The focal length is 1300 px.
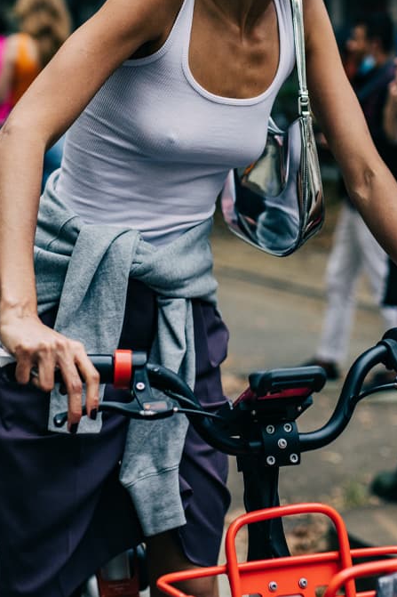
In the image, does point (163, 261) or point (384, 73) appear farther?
point (384, 73)

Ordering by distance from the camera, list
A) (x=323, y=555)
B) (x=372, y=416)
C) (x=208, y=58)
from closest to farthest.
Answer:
1. (x=323, y=555)
2. (x=208, y=58)
3. (x=372, y=416)

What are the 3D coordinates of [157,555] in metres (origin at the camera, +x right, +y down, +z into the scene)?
(-0.07, 0.47, 2.40)

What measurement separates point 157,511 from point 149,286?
393 mm

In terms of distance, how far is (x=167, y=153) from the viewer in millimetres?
2222

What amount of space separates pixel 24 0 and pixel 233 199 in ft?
19.3

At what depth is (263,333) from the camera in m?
8.32

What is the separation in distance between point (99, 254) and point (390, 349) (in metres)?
0.56

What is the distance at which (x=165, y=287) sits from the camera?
7.65ft

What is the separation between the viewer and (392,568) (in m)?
1.58

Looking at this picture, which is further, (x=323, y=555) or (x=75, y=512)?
(x=75, y=512)

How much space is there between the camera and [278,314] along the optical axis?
9042 mm

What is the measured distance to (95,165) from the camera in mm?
2295

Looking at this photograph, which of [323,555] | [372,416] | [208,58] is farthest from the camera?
[372,416]

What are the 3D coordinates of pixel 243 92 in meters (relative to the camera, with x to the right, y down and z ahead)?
(0.08, -0.36, 2.24)

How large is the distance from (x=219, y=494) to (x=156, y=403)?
69 centimetres

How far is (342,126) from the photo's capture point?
2.40 metres

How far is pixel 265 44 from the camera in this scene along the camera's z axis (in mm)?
2283

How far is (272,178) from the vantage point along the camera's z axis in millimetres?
2419

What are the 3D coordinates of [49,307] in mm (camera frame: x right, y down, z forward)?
(-265, 16, 2318)

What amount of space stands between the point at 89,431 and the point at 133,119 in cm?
53

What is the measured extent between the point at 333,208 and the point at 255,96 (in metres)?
14.0

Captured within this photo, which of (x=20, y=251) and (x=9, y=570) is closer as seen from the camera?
(x=20, y=251)
